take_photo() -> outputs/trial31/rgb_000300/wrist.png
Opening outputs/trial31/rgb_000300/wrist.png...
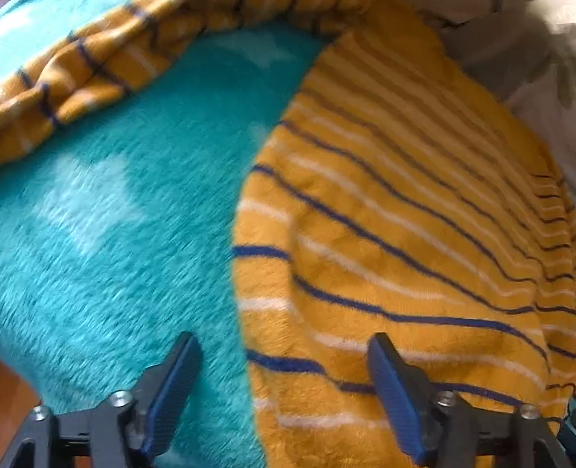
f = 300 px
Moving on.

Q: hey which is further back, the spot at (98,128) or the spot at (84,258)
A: spot at (98,128)
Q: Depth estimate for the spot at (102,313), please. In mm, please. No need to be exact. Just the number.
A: 104
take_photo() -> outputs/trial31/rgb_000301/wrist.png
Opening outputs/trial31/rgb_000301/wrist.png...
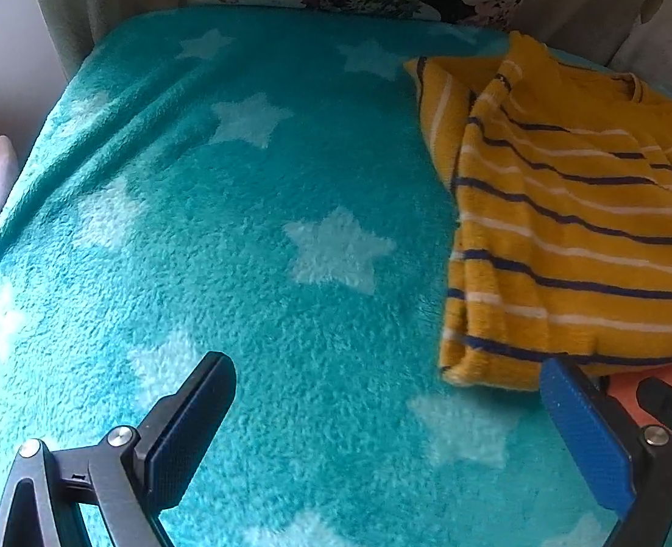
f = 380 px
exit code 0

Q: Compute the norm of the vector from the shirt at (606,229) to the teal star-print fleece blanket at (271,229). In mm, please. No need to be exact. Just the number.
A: 202
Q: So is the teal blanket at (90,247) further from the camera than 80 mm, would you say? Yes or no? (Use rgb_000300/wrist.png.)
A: Yes
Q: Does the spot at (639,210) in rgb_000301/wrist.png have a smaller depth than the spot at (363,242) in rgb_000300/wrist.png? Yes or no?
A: No
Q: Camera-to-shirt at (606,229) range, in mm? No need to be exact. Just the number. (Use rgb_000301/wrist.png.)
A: 184
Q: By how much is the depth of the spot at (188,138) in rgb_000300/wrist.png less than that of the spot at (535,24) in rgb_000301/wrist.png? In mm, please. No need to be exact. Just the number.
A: 168
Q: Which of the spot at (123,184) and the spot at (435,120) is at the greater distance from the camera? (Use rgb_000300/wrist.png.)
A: spot at (435,120)
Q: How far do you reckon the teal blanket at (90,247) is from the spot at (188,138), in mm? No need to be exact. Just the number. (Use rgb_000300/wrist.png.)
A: 75
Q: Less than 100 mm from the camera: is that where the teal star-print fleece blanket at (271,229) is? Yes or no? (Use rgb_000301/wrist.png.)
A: No
